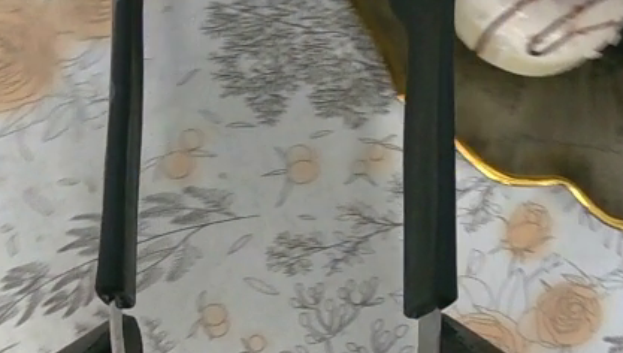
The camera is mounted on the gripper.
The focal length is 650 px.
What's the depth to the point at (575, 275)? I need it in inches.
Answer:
10.2 inches
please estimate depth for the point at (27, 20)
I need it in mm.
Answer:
243 millimetres
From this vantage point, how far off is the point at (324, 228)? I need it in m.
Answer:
0.252 metres
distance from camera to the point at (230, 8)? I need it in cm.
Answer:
24.9 centimetres
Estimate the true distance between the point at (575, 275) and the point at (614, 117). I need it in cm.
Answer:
6.3 centimetres
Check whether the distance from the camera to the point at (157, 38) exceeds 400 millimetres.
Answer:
nope
